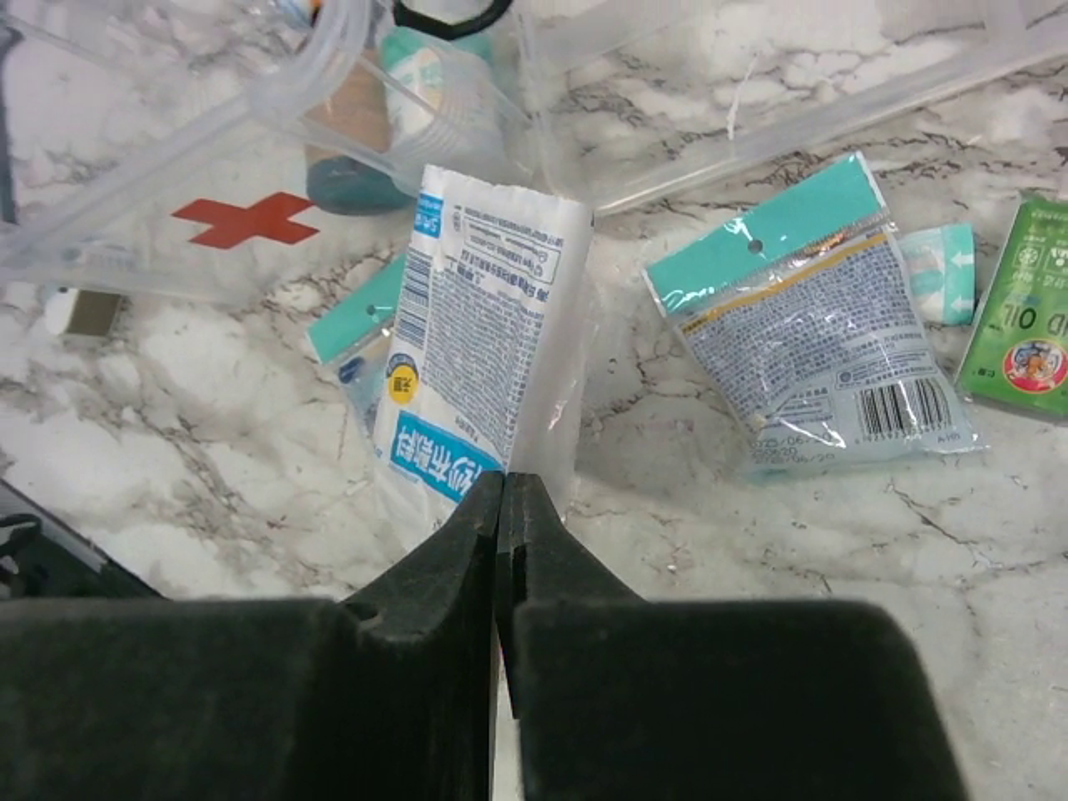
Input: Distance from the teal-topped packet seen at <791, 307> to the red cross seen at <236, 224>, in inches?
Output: 8
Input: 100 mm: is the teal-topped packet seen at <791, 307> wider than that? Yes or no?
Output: no
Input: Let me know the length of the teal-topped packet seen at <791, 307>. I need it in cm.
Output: 9
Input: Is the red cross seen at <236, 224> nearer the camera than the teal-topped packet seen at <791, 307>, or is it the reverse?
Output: teal-topped packet
